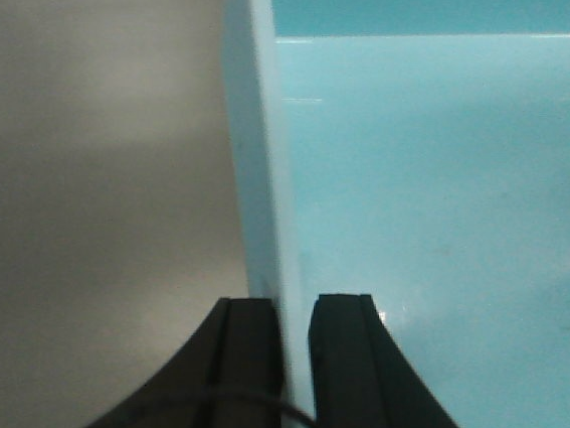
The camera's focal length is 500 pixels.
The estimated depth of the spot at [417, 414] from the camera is 0.073 m.
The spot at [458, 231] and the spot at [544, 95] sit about 0.076 m from each other.
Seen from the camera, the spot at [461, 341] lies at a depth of 0.194 m.
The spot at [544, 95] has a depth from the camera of 0.220 m.
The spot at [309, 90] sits 0.202 m from the camera.
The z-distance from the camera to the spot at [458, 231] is 0.204 m.
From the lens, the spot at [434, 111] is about 0.207 m away.
